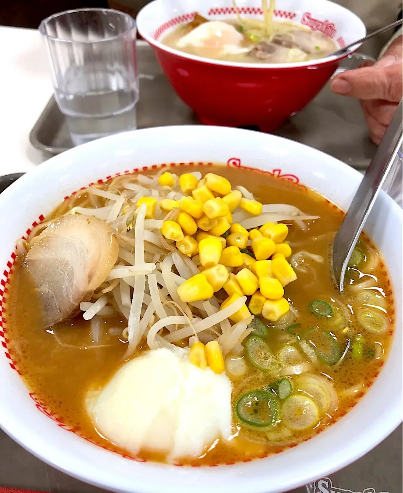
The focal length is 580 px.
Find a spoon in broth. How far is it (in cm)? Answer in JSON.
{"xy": [366, 196], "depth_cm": 31.2}
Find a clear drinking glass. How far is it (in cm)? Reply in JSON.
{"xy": [93, 70], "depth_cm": 43.5}
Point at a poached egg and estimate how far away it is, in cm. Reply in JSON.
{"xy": [164, 406], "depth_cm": 26.0}
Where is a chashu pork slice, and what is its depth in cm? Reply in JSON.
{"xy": [70, 264], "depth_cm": 29.4}
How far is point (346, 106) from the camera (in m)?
0.463
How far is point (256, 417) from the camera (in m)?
0.263
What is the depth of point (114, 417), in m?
0.257
